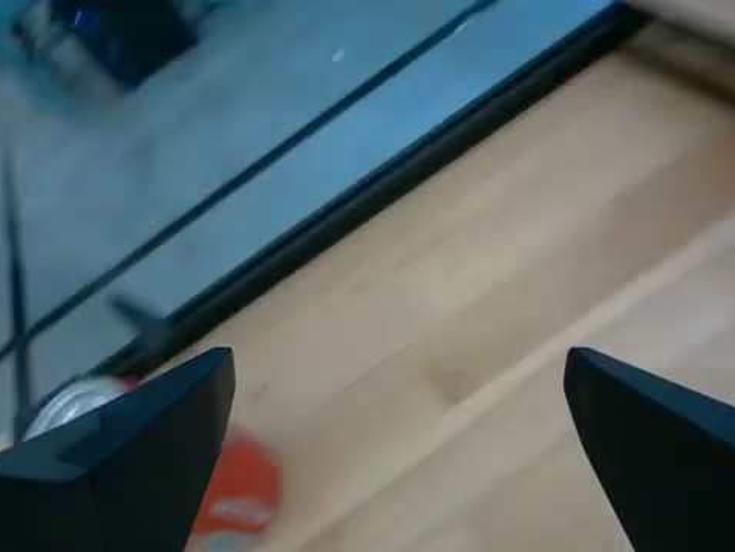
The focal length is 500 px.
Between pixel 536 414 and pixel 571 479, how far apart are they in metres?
0.03

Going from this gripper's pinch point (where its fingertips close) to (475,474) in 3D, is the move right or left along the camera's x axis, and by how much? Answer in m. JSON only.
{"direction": "right", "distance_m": 0.049}

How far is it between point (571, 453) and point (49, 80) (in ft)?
8.40

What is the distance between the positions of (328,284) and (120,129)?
1.83 metres

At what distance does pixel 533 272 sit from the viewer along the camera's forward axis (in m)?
0.30

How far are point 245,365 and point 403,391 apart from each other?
0.11 metres

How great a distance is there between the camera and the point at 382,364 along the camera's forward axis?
302 mm

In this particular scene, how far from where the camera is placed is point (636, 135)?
1.063 ft

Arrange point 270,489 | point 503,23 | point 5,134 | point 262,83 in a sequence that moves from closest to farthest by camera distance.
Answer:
point 270,489 → point 503,23 → point 262,83 → point 5,134

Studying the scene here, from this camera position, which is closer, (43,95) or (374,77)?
(374,77)

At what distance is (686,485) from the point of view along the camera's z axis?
7.4 centimetres

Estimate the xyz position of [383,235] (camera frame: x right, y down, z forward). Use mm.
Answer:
(11, -28, 350)

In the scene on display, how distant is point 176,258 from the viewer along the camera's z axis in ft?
4.44

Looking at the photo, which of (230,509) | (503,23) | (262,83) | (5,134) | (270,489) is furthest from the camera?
(5,134)

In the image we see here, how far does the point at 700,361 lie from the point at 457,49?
1324 mm

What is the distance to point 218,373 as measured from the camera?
93 millimetres

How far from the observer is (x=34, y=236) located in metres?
1.67

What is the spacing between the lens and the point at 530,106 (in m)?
0.36

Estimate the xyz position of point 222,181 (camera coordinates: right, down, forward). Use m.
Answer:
(-0.431, -0.279, 1.457)

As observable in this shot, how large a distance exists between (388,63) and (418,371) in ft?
4.47

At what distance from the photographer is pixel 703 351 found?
9.78 inches

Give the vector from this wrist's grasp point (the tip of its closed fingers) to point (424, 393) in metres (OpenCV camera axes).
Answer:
(0.027, 0.047, 0.174)

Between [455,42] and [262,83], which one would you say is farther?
[262,83]

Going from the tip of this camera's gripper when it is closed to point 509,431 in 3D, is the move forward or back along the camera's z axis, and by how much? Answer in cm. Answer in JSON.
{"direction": "forward", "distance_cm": 15.0}

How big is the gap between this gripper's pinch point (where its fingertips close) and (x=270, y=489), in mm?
200

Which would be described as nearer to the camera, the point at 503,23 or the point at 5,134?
the point at 503,23

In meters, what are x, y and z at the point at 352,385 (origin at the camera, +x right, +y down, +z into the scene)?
(-0.009, 0.067, 0.301)
